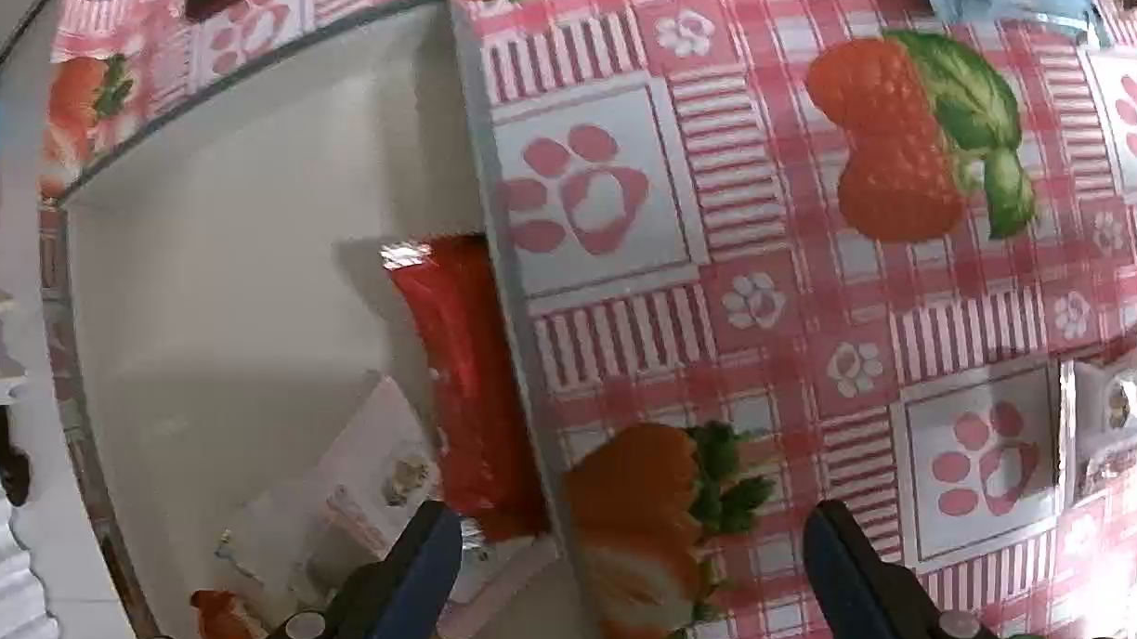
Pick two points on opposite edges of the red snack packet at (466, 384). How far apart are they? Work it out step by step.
True span ≈ 9.5 cm
Edge pixels: (432, 241), (503, 538)
Apparent span = √((503 − 432)² + (538 − 241)²) = 305 px
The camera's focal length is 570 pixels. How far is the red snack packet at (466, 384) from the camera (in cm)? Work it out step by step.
Depth = focal length × true span / apparent span = 570 × 9.5 / 305 = 17.8 cm
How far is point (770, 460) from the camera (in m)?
0.188
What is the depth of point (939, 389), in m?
0.182
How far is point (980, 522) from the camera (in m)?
0.185
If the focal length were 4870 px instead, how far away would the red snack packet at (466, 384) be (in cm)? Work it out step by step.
Depth = focal length × true span / apparent span = 4870 × 9.5 / 305 = 151.7 cm
